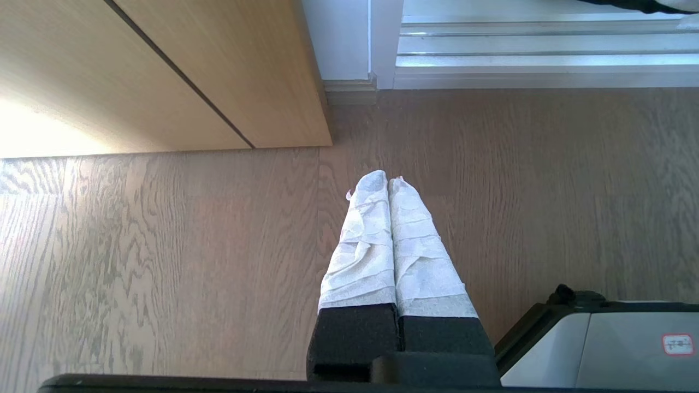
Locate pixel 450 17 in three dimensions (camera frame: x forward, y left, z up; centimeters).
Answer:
(66.8, -19.2, 35.1)

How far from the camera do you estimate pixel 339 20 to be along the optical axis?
50.2cm

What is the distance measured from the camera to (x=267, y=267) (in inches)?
26.20

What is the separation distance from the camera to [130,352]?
64.1 cm

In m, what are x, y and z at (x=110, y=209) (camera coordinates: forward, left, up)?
(0.700, 0.474, -0.015)

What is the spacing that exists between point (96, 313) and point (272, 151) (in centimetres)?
44.7

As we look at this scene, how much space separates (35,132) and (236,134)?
1.080 ft

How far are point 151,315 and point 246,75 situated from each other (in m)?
0.490

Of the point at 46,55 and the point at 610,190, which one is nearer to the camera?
the point at 46,55

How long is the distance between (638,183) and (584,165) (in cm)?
10.5

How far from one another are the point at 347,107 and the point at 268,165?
198 millimetres

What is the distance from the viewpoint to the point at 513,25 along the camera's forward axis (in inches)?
26.02

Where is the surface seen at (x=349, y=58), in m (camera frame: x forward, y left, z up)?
(0.590, -0.001, 0.239)

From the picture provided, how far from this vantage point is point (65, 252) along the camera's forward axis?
68.8 centimetres

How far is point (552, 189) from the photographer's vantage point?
67.5 centimetres

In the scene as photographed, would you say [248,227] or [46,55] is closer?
[46,55]

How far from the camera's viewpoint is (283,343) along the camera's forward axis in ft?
2.090

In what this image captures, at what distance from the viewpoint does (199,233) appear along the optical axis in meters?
0.683

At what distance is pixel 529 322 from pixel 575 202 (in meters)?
0.325

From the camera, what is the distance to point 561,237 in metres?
0.658

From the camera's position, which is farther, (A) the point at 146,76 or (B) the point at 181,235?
(B) the point at 181,235
